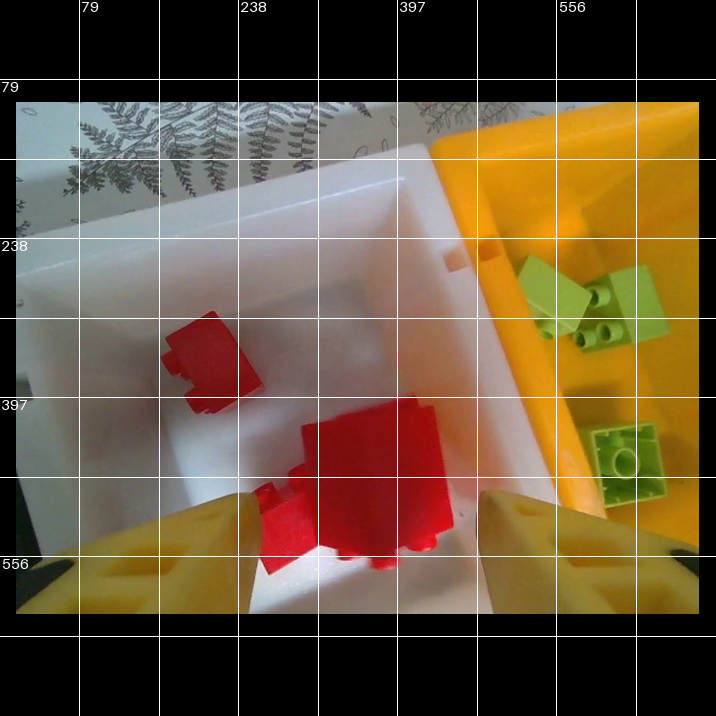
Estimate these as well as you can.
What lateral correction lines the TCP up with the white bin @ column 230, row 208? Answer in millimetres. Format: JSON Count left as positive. {"left_mm": 36}
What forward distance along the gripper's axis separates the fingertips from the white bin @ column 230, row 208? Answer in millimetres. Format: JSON {"result_mm": 43}
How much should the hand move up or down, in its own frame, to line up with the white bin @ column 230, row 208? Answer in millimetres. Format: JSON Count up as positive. {"up_mm": 60}
